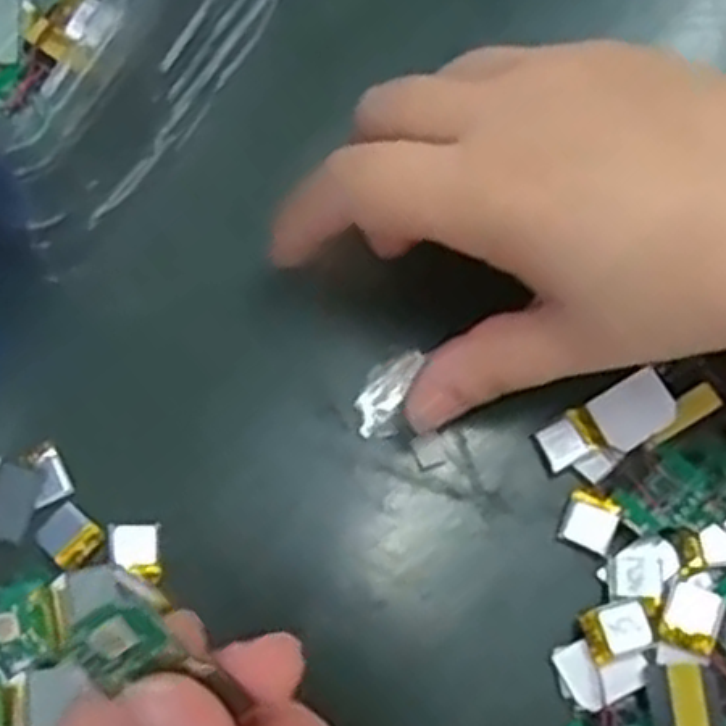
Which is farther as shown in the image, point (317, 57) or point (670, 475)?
point (317, 57)

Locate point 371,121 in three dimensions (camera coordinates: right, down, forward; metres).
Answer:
(0.002, -0.065, 0.301)

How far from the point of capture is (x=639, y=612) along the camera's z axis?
0.300m

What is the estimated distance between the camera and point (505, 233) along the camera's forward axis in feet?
0.905

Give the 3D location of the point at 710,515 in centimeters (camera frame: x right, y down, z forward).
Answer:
(9.6, 4.2, 30.9)

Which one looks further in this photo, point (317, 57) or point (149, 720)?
point (317, 57)

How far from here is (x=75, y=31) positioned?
0.981ft

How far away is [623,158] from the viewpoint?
0.269 m

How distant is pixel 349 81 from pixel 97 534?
175 millimetres

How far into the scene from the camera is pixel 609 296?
0.273 meters

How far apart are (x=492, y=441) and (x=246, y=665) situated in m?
0.128

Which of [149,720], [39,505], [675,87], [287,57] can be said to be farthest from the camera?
[287,57]

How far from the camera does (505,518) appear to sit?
317 mm

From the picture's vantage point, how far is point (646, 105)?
0.273 m

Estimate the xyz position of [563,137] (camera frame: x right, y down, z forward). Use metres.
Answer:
(0.048, -0.054, 0.274)

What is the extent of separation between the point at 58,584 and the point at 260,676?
0.099 meters

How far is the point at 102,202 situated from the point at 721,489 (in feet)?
0.621

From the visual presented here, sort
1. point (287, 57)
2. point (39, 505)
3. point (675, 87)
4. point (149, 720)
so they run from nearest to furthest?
point (149, 720) < point (675, 87) < point (39, 505) < point (287, 57)

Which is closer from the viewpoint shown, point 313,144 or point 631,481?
point 631,481

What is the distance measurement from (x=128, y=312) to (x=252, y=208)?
0.054 m

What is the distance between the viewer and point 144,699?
8.12 inches

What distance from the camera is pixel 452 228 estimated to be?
281mm

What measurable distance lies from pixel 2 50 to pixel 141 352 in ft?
0.308
